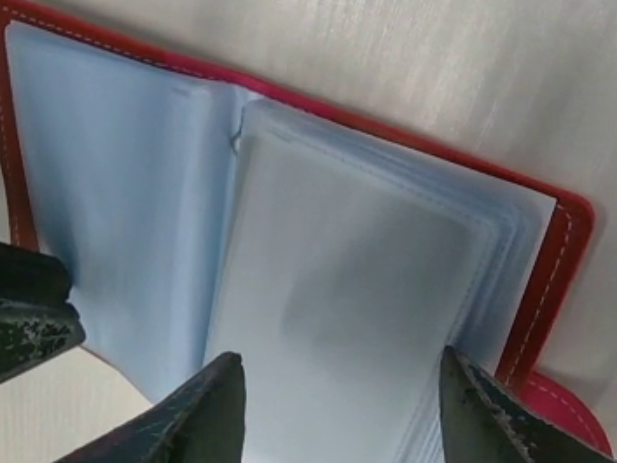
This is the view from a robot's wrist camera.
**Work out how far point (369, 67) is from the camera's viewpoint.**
approximately 5.6 in

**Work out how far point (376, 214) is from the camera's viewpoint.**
approximately 5.7 in

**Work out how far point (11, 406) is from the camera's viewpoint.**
approximately 10.4 in

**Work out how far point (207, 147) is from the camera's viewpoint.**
approximately 6.4 in

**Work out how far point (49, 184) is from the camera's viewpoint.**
approximately 7.7 in

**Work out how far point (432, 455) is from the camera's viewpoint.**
approximately 6.3 in

